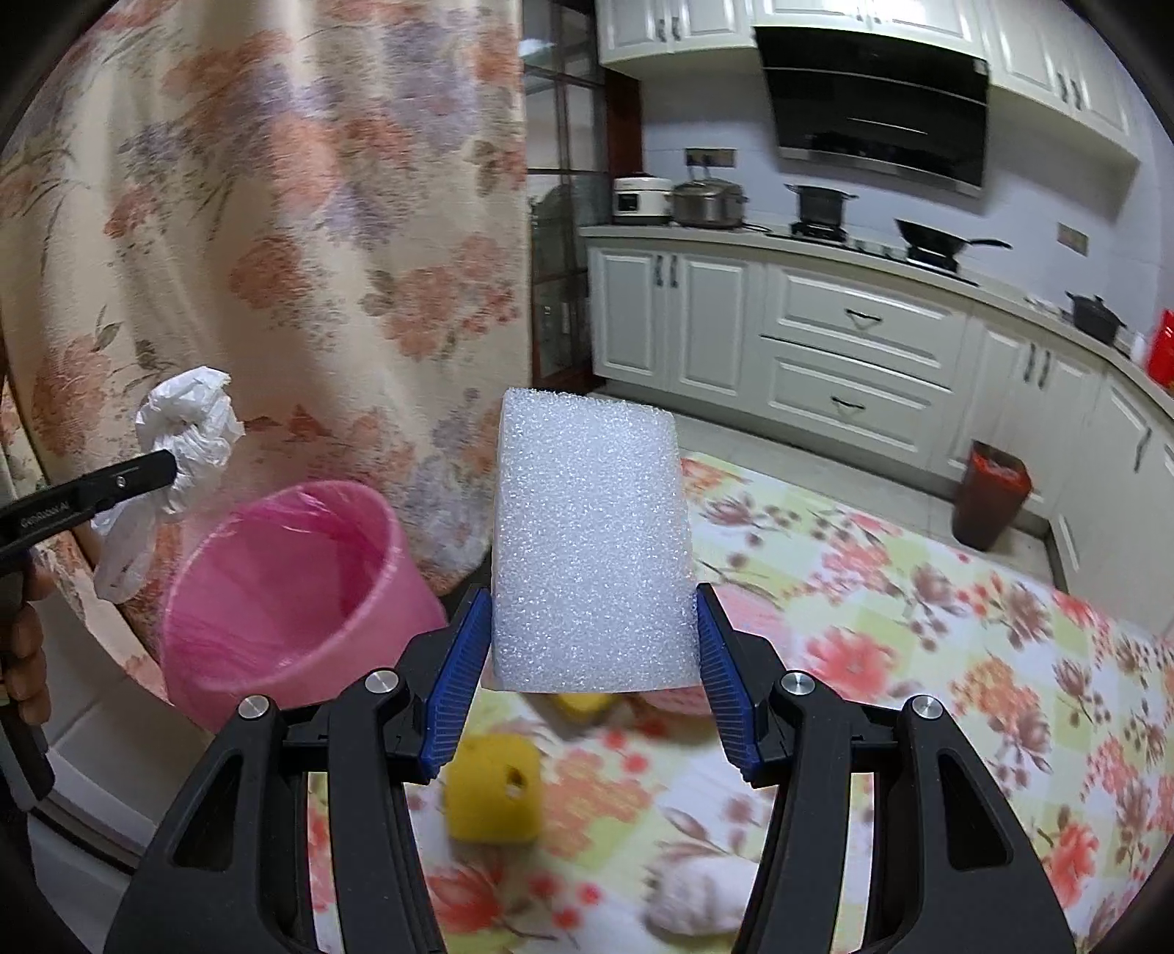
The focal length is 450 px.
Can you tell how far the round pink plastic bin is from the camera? 40.3 centimetres
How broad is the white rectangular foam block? 5.1 centimetres
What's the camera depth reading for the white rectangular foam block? 10.9 centimetres
